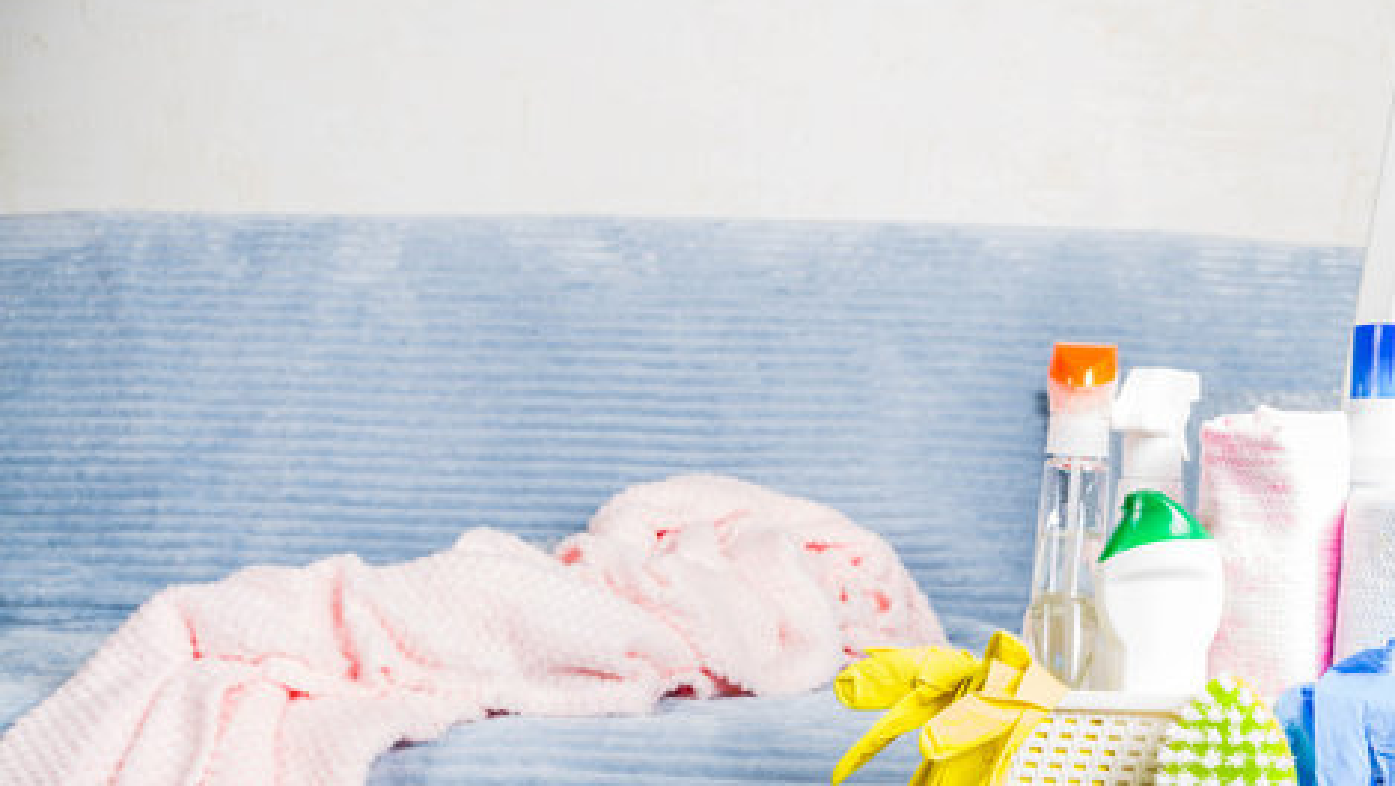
Input: Please tell me the depth of the roll of paper towel at x=1274, y=540 as seen from the camera.
A: 4.1 m
B: 2.4 m
C: 0.8 m
D: 1.4 m
Output: D: 1.4 m
Input: I'm wondering whether the roll of paper towel at x=1274, y=540 is less wide than 0.042 m.
A: Yes
B: No
Output: B: No
Input: Using depth, how far is the roll of paper towel at x=1274, y=540 from the blue rubber glove at x=1369, y=778? No need to be exact.
Output: 0.2 m.
